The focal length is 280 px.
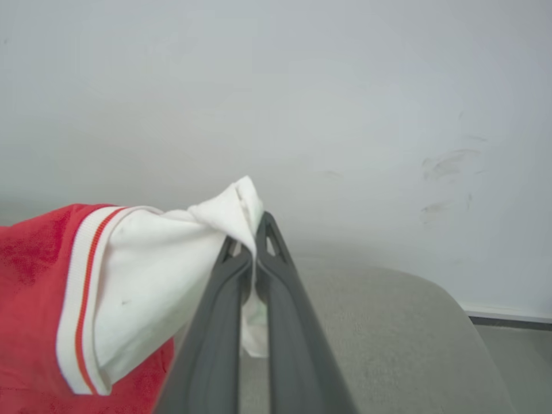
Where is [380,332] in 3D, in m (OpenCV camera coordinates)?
(0.128, 0.154, 0.358)

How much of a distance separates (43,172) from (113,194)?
0.148m

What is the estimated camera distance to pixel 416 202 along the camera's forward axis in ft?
1.779

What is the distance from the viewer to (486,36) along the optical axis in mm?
381

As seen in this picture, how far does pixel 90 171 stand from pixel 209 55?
331mm

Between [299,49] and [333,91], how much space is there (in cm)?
7.9

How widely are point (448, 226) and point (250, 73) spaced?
1.540ft

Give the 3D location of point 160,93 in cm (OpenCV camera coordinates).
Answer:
(-18.5, -18.2, 43.1)

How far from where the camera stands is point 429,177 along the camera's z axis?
1.671 ft

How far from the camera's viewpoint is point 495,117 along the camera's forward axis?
1.456 feet

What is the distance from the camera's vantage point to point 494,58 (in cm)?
39.6

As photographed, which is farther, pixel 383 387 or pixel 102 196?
pixel 102 196

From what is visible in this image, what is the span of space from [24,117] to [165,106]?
0.275 meters

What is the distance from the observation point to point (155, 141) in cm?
48.0

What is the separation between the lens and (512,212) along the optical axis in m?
0.550

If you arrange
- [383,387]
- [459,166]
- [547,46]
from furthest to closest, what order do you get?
[459,166] > [547,46] > [383,387]

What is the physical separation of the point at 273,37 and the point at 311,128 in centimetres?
14.5

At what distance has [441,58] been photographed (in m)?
0.397

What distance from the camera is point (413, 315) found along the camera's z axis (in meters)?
0.392

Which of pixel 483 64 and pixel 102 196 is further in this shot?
pixel 102 196

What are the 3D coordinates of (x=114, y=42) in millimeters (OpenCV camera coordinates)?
(-239, -244, 388)

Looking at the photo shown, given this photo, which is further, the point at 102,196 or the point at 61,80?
the point at 102,196

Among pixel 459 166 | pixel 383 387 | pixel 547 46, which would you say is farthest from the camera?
pixel 459 166
